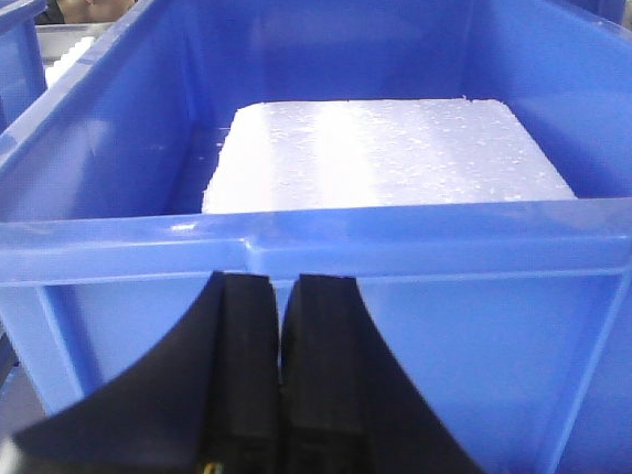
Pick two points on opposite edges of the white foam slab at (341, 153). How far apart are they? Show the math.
Physical size ≈ 23.7 cm
Endpoints: (219, 159), (538, 145)
Size in pixels = √((538 - 219)² + (159 - 145)²) = 319 px
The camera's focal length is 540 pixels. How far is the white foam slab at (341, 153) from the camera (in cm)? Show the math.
Depth = focal length · physical size / size in pixels = 540 · 23.7 / 319 = 40.1 cm
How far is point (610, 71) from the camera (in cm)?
33.5
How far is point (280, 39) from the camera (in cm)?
59.5
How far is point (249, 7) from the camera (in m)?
0.581
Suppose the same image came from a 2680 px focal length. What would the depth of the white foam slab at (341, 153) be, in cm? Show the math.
Depth = focal length · physical size / size in pixels = 2680 · 23.7 / 319 = 199.1 cm
